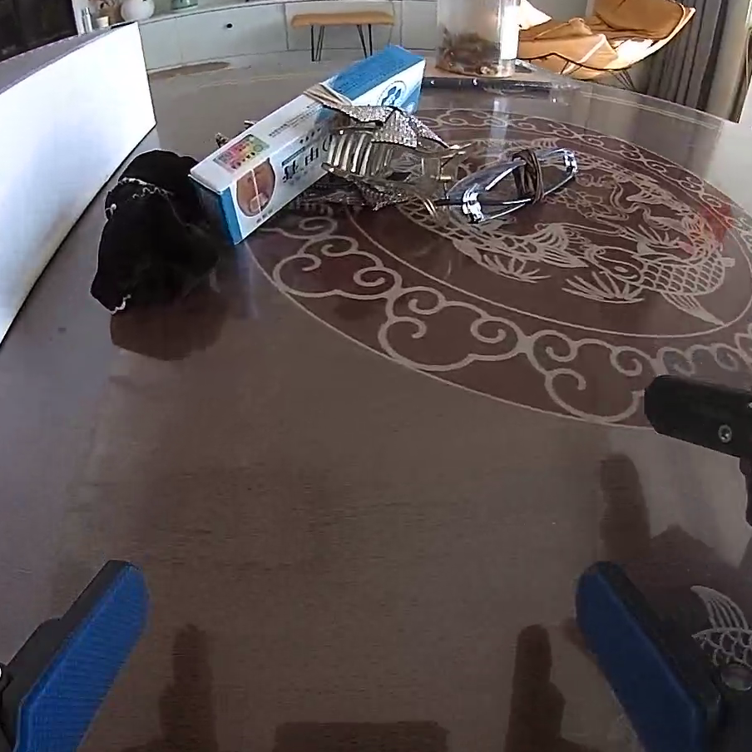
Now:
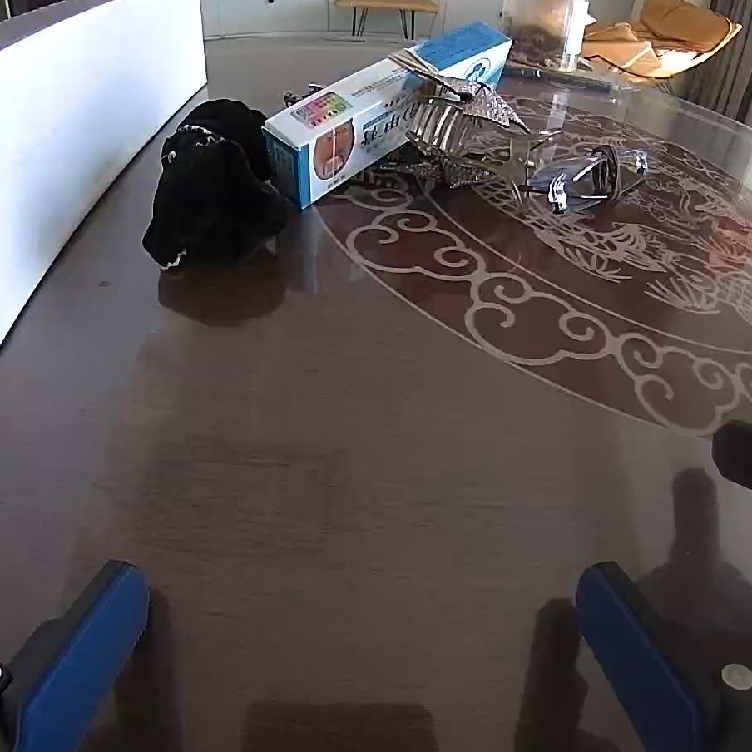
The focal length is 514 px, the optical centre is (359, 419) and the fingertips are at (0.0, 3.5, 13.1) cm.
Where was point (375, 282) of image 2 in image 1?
[297, 308]
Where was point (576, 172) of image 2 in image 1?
[490, 180]
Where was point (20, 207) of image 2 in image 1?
out of view
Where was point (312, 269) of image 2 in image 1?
[250, 298]
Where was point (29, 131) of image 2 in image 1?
out of view
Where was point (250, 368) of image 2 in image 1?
[196, 397]
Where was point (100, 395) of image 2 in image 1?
[63, 431]
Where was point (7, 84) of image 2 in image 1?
out of view
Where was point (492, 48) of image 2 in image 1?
[405, 70]
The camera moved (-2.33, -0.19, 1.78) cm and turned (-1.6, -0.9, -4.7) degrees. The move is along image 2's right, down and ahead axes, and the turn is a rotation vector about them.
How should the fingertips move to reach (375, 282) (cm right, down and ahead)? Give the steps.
Match in image 1: (297, 308)
Lens distortion: small
With the camera's turn undone = (297, 308) rotated by (1.6, 0.9, 4.7) degrees = (315, 289)
Parallax in x = 315 - 375 = -60 px
Pixels from centre = 315 - 359 = -44 px
Depth = (focal length * move right - pixels from centre * move ahead) / parallax = (514 * (-2.33) - (-44) * 1.78) / (-60) = (-1197.62 - (-78.32)) / (-60) = -1119.3 / (-60) = 18.7 cm
Right of the camera = (x - centre x) * depth / focal length = (375 - 359) * 18.7 / 514 = 0.6 cm
Down from the camera = (y - centre y) * depth / focal length = (282 - 419) * 18.7 / 514 = -5.0 cm
From the fingertips = (right, down, depth) - fingertips = (0.6, -5.0, 18.7) - (0.0, 3.5, 13.1) = (0.6, -8.5, 5.6) cm
Would the fingertips close on that exact spot? no
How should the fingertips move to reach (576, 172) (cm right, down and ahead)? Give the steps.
Match in image 1: (490, 180)
Lens distortion: too large to triangulate
Depth by eye: about 19.9 cm
Right of the camera: about 9.9 cm
Down from the camera: about -11.2 cm
From the fingertips = (right, down, depth) - fingertips = (9.9, -11.2, 19.9) - (0.0, 3.5, 13.1) = (9.9, -14.7, 6.8) cm
Would the fingertips close on that exact spot? no
